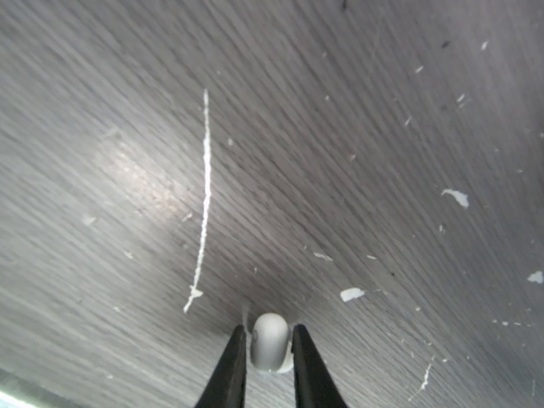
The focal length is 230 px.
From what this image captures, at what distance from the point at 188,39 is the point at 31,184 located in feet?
0.216

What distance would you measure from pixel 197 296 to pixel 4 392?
0.085 metres

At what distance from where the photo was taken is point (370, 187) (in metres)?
0.092

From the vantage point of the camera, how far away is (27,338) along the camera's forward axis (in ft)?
0.283

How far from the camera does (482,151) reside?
0.095m

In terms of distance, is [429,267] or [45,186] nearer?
[45,186]

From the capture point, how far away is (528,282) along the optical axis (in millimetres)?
121

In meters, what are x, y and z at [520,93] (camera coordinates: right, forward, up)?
(0.098, 0.091, 0.041)

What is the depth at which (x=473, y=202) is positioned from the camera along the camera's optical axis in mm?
102

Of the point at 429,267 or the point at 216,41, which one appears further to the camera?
the point at 429,267

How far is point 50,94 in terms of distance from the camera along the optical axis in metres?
0.067

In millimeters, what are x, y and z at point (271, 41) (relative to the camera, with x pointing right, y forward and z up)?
(0, 73, 48)

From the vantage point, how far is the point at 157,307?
3.60 inches

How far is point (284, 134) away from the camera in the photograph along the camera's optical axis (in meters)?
0.081

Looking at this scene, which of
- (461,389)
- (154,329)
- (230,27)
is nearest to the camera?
(230,27)
